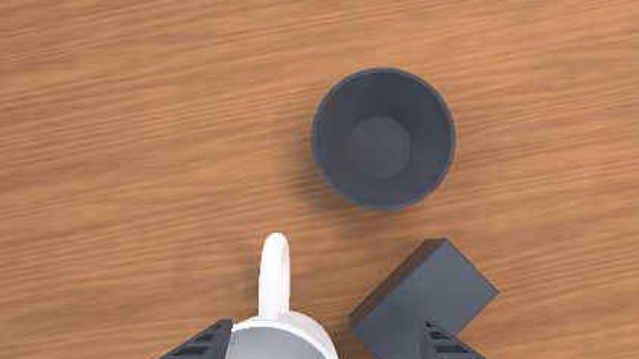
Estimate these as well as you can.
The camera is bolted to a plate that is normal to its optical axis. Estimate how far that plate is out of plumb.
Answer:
81°
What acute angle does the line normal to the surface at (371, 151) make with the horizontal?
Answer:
90°
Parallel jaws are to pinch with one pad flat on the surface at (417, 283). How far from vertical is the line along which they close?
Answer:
1°
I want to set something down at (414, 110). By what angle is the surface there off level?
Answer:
50°
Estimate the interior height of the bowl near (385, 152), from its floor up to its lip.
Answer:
23 millimeters
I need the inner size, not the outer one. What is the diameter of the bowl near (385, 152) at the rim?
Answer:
77 millimeters
